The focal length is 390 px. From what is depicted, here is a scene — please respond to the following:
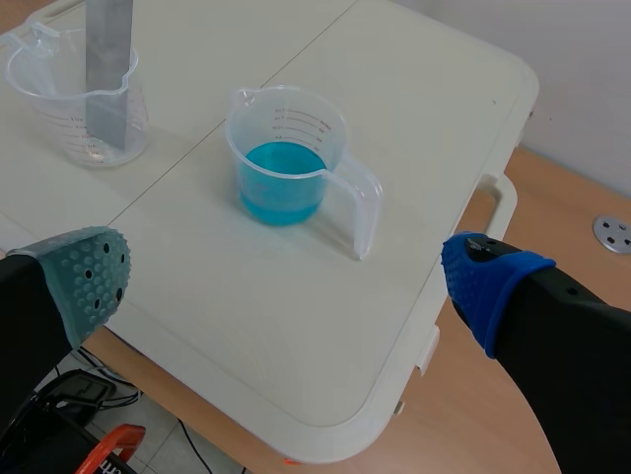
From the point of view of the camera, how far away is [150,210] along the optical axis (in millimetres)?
333

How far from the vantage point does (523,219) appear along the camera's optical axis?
682 millimetres

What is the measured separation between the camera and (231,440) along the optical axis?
450mm

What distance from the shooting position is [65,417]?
42.5 cm

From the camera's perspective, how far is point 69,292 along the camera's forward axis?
0.088m

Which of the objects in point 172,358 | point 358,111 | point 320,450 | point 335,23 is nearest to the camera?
point 320,450

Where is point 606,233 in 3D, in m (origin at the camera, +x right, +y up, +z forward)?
(0.507, 0.002, 0.678)

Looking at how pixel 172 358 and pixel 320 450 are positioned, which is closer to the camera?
pixel 320 450

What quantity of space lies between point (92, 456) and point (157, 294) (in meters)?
0.227

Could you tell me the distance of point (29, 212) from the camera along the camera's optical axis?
32.0cm

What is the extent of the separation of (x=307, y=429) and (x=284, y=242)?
14.6cm

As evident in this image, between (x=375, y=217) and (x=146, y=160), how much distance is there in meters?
0.221

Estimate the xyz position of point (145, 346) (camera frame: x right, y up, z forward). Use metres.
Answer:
(-0.129, -0.081, 0.280)

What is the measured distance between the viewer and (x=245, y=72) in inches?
17.02

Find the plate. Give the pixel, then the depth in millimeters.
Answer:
(109, 58), 320 millimeters

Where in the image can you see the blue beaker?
(287, 147)

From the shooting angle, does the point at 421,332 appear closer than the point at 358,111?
Yes

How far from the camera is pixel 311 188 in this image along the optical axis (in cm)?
29.4

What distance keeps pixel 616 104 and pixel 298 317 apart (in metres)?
0.657
